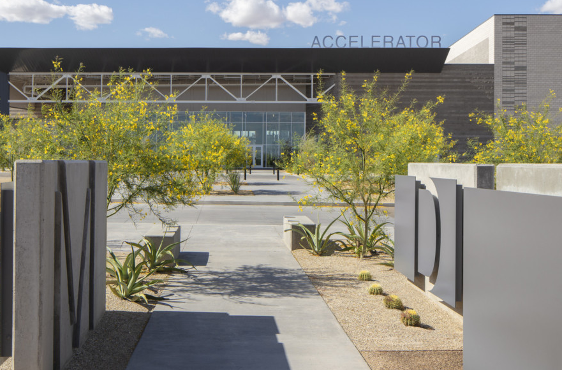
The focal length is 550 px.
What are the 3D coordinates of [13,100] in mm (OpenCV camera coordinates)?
(-24297, -7685, 50115)

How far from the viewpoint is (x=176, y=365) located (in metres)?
5.87

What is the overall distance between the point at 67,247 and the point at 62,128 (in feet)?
14.8

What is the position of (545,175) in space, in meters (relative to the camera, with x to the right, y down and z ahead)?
(2.02, -0.07, 4.21)

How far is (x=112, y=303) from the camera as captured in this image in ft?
27.5

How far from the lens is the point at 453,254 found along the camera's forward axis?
307 inches

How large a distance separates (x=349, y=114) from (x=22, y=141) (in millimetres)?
7149

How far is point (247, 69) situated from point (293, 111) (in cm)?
1293

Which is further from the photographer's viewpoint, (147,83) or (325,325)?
(147,83)

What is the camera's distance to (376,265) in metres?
11.9

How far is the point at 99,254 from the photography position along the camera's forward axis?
7.43 m

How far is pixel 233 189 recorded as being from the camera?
31.3 metres

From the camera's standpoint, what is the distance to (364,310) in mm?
8279

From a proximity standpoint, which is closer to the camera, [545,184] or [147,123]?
[545,184]

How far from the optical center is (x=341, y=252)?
43.4 ft

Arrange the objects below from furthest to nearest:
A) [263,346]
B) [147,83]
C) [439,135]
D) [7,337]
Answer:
[439,135] > [147,83] > [263,346] > [7,337]

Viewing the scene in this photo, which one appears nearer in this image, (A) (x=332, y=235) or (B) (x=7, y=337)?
(B) (x=7, y=337)

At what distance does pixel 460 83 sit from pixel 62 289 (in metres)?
46.6

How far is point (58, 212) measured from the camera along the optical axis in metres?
5.56

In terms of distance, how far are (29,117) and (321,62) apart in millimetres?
37879

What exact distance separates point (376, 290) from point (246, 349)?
3406mm

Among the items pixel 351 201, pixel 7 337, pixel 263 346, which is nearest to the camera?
pixel 7 337

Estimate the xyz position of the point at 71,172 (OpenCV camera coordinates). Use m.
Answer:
(-2.27, -0.14, 5.99)
